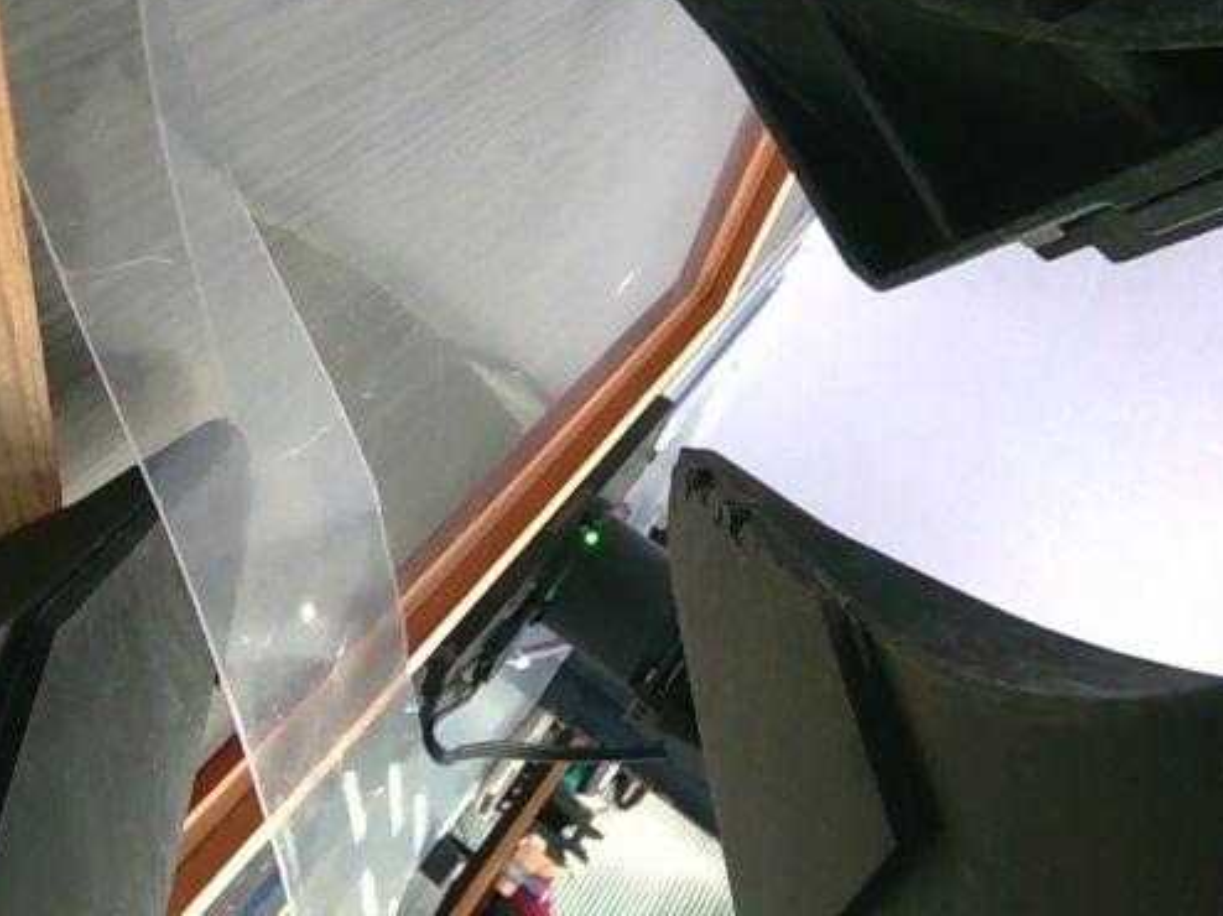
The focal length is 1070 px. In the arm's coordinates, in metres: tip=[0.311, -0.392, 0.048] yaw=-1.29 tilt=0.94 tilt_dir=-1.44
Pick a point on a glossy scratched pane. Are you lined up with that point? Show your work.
Glossy scratched pane: at (476, 100)
Going straight down, the gripper lands at: (254, 330)
Gap right in the image ≈ 0.057 m
Gap up in the image ≈ 0.002 m
Image right, in the arm's axes = (cos(yaw), sin(yaw)) = (cos(-1.29), sin(-1.29)) = (0.277, -0.961)
Image up, in the arm's axes = (-sin(yaw), cos(yaw)) = (0.961, 0.277)
Move = gap right * image right + gap up * image up = 0.057 * (0.277, -0.961) + 0.002 * (0.961, 0.277) = (0.018, -0.054) m
New position = tip + move = (0.311, -0.392) + (0.018, -0.054) = (0.329, -0.446) m
Distance to move = sqrt(0.018^2 + (-0.054)^2) = 0.057 m
Lined up (within 0.02 m)? 0.057 >= 0.02, so no
